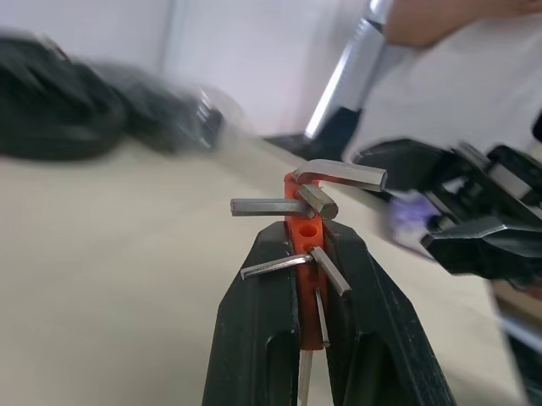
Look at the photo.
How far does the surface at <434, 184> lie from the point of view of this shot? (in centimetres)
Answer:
18.9 cm
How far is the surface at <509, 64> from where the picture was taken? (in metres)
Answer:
0.523 m
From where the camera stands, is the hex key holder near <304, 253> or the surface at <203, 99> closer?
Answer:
the hex key holder near <304, 253>
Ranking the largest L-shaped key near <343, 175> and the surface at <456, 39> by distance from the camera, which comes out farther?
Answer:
the surface at <456, 39>
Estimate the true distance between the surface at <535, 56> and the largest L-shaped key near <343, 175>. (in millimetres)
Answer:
620 mm
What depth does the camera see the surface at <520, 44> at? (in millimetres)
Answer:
513 mm
